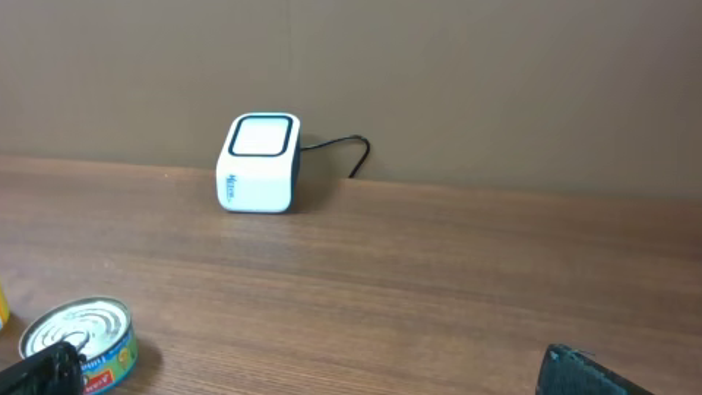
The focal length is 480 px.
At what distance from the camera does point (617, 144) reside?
586 mm

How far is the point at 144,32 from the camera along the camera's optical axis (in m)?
0.624

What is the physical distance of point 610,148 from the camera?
58.9 centimetres

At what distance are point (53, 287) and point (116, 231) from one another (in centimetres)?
10.6

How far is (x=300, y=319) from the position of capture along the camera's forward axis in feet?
1.270

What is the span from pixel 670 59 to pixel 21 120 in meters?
0.899

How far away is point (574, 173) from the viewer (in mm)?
610

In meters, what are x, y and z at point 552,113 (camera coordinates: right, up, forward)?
(0.237, 0.100, 0.583)

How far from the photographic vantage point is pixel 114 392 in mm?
314

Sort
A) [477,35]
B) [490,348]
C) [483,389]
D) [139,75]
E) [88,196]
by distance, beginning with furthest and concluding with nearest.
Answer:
[139,75] → [88,196] → [477,35] → [490,348] → [483,389]

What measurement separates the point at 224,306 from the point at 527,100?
1.381 ft

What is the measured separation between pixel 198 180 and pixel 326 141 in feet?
0.613

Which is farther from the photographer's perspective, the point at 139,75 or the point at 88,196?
the point at 139,75

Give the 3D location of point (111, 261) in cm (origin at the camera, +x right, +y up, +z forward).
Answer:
(-24.2, -6.5, 46.1)

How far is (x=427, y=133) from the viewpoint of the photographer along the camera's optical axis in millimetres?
620

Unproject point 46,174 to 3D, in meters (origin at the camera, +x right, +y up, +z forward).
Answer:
(-0.453, 0.033, 0.665)

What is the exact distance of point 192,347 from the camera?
355mm

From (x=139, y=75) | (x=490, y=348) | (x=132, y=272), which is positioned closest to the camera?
(x=490, y=348)

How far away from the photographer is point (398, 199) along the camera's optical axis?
1.936 feet

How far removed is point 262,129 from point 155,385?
0.341 meters

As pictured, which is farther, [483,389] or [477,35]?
[477,35]

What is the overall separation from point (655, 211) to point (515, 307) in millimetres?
271

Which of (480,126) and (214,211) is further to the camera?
(480,126)
